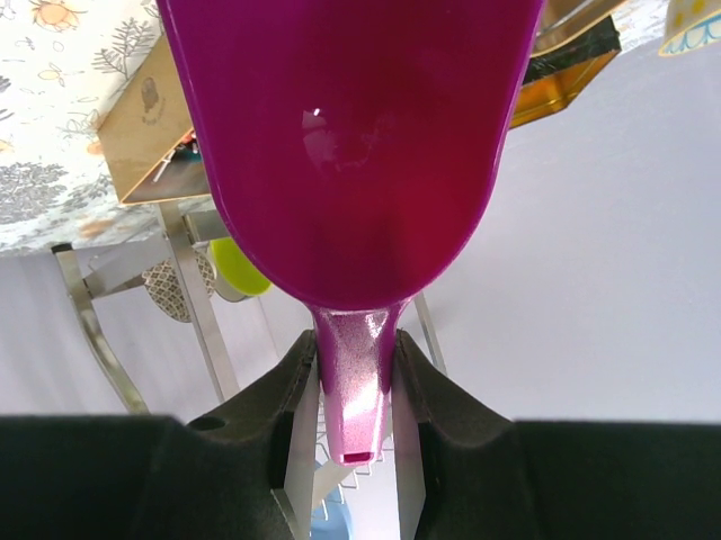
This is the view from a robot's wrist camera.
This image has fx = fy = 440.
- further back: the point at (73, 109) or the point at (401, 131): point at (73, 109)
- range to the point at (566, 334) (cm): 65.5
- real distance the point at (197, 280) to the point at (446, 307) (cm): 45.7
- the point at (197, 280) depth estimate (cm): 41.4
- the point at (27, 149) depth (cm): 29.2
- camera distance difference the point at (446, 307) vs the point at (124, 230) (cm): 15.7
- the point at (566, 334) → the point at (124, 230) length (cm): 64.7
